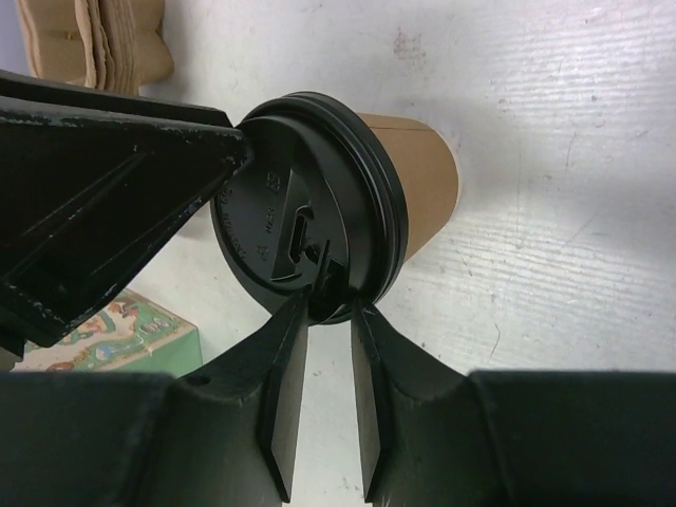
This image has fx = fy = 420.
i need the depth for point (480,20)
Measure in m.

0.182 m

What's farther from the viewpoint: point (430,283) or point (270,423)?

point (430,283)

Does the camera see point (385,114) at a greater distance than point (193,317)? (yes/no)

no

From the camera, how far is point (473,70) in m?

0.190 m

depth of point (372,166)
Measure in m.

0.138 m

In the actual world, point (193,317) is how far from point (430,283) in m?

0.271 m

